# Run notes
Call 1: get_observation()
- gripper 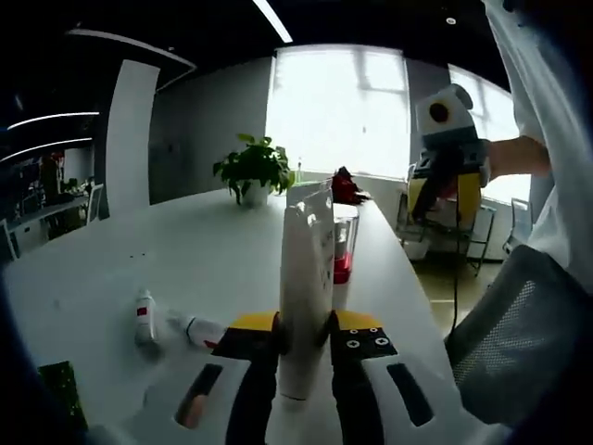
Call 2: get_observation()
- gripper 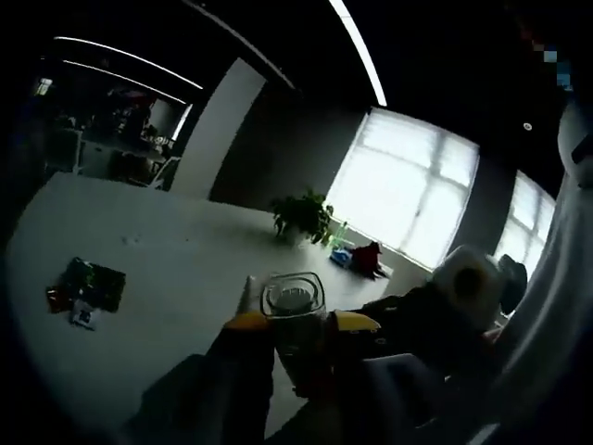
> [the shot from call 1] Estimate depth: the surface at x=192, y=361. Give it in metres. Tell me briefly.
Roughly 0.15 m.
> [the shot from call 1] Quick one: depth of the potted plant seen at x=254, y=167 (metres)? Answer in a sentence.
The depth is 0.82 m.
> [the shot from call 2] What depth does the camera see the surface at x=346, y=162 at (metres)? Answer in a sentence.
It's about 2.68 m away.
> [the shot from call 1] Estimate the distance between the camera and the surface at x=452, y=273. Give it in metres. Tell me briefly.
1.74 m from the camera.
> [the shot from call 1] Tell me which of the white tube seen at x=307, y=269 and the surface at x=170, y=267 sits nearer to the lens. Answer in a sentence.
The nearer one is the white tube seen at x=307, y=269.
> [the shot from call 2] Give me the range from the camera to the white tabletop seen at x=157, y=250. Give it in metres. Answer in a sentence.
That's 0.46 m.
